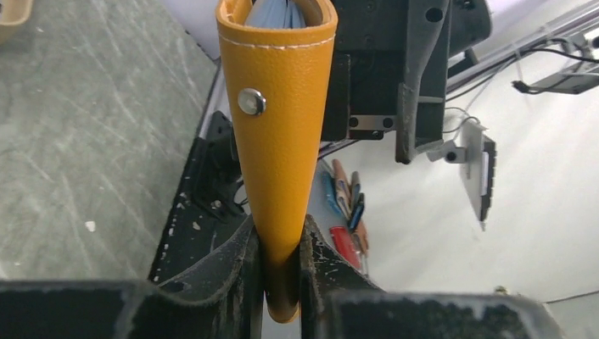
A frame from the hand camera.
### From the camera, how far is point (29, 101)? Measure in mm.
337

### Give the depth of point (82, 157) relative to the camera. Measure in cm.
36.0

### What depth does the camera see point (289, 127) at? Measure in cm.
8.4

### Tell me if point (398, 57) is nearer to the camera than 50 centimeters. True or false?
true

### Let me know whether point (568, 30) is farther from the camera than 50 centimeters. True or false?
true

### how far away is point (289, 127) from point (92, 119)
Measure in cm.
37.8

